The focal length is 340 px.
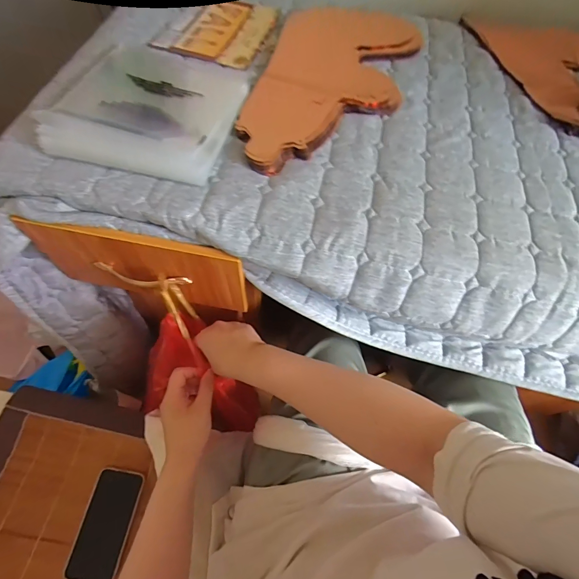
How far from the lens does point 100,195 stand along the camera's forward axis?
0.399 metres

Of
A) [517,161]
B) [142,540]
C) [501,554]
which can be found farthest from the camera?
[517,161]

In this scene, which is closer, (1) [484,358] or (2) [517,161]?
(2) [517,161]

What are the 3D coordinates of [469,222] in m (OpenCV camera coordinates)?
(0.219, -0.082, 0.413)

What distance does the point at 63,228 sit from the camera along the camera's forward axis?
1.371 ft

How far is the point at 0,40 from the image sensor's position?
121.1cm

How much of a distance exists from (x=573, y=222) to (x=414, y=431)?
0.336 meters

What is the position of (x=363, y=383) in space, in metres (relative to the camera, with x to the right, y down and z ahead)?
(0.083, 0.106, 0.383)

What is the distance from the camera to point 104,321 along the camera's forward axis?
0.602 m

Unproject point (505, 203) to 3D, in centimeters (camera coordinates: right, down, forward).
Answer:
(27.4, -11.0, 43.1)

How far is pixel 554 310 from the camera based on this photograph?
39.6cm

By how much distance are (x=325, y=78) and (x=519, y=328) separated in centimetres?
45.7

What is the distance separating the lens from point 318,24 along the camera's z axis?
1.911 feet

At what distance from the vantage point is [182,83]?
1.597 feet

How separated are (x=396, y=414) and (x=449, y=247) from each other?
198 millimetres

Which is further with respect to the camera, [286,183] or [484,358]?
[484,358]

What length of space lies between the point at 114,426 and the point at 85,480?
0.681 feet

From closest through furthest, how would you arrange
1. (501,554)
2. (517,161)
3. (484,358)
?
(501,554) < (517,161) < (484,358)

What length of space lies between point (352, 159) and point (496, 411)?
0.422m

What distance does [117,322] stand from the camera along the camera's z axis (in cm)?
62.0

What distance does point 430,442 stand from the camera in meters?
0.329

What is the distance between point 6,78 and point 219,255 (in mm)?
1499

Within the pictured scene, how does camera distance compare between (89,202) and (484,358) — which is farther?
(484,358)
